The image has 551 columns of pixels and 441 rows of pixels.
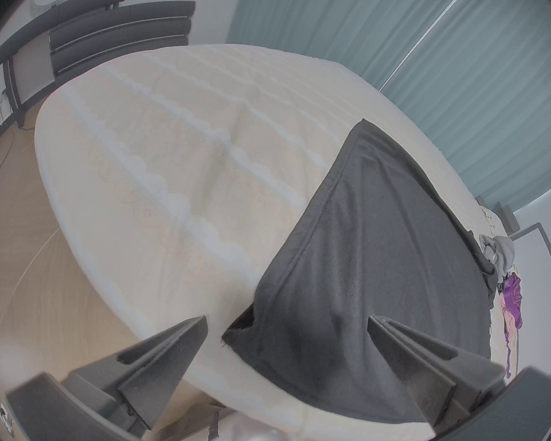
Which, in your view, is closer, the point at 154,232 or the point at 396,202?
the point at 154,232

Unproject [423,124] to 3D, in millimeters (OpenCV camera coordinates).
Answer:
(1150, -796, 1020)

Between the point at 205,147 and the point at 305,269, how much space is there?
5.42 inches

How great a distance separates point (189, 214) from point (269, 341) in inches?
3.94

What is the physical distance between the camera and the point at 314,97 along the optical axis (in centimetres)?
31.4

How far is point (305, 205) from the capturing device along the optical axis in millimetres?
161

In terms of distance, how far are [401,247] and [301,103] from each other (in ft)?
0.908

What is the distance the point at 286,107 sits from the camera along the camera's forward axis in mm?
244

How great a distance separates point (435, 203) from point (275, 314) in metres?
0.412

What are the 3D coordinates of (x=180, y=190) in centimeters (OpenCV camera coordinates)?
(-7.2, -2.4, 12.6)

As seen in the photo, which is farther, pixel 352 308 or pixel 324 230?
pixel 324 230

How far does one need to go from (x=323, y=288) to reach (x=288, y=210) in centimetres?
7.2

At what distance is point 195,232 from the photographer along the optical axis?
11.6 cm

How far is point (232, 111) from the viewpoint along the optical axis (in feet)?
0.636

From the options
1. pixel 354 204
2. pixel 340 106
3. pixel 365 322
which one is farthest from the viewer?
pixel 340 106

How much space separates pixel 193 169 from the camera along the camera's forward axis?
13.8 centimetres

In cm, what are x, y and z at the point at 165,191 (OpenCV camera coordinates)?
(-8.3, -2.3, 12.1)

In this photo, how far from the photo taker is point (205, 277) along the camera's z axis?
10.6 cm

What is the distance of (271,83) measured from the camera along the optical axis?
28.4cm

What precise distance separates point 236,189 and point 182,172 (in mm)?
46

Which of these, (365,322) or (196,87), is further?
(196,87)

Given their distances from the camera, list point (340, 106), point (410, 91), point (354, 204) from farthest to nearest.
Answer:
point (410, 91) → point (340, 106) → point (354, 204)

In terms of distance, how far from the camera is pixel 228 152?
15.9cm
